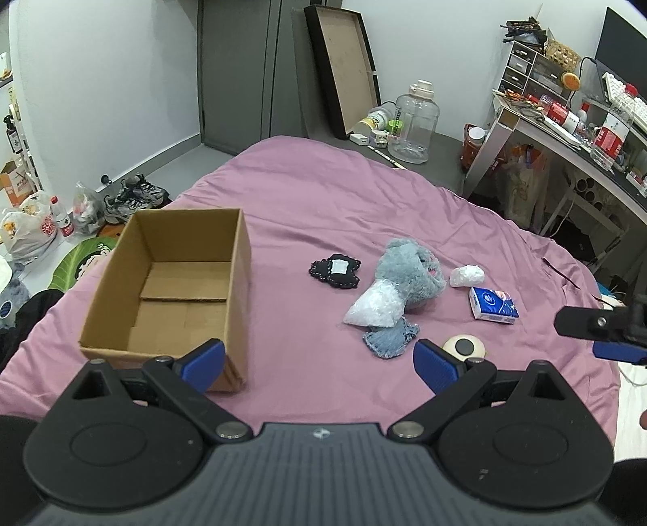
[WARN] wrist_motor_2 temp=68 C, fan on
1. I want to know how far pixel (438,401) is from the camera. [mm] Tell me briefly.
Maybe 70 millimetres.
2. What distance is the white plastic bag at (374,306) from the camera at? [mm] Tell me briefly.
Maybe 337 millimetres.
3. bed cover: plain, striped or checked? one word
Plain
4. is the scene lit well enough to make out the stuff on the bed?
Yes, it's brightly lit and the items on the bed are easy to see.
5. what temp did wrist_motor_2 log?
It logged 68 C.
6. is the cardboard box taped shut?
No, it's open.
